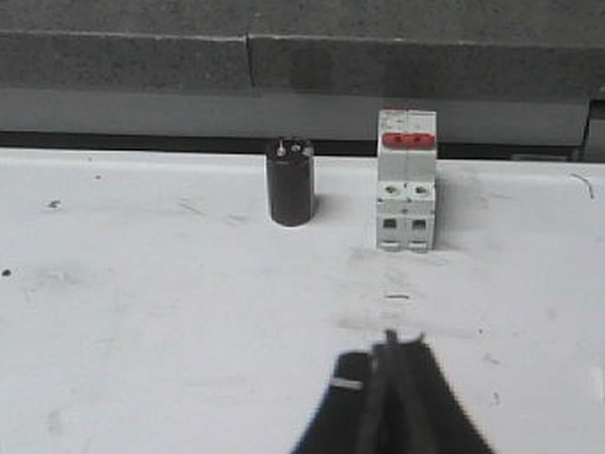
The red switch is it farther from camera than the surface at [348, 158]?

no

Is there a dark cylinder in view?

yes

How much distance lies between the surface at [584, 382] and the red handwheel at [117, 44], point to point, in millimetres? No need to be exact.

no red handwheel in this image

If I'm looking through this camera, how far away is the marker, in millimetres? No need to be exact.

no marker in view

